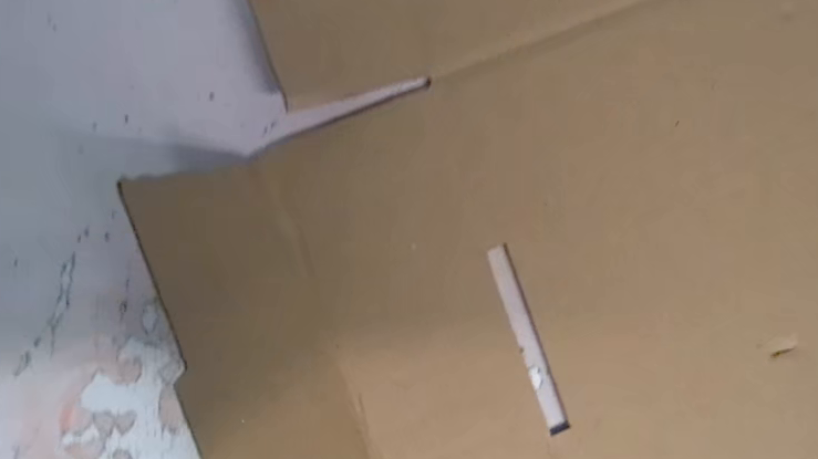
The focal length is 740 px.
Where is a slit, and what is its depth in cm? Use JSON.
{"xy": [496, 257], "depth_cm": 23.3}
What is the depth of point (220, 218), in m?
0.22
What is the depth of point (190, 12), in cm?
22.3
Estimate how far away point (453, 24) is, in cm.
23.2
